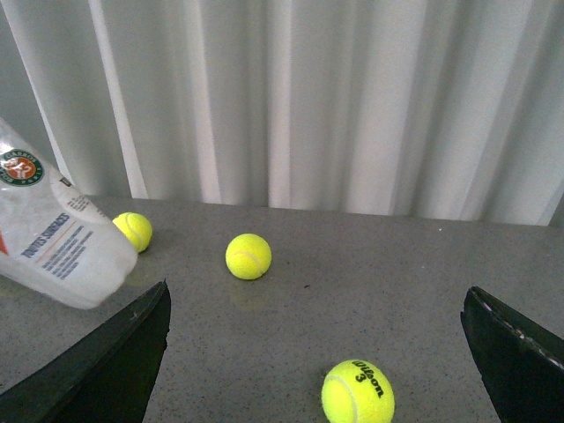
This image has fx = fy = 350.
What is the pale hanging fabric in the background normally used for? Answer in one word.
Screening
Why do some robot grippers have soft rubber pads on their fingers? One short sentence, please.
Soft rubber pads add grip and help avoid damaging delicate objects.
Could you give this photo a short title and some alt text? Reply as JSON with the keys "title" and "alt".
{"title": "Tennis Balls on a Grey Surface", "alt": "Three yellow tennis balls on a dark grey surface in front of a pale curtain, with a white printed package at the left and dark gripper fingers at the lower edges."}
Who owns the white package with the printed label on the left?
Can't tell from the photo.
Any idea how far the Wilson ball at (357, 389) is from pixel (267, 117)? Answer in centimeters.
47.3
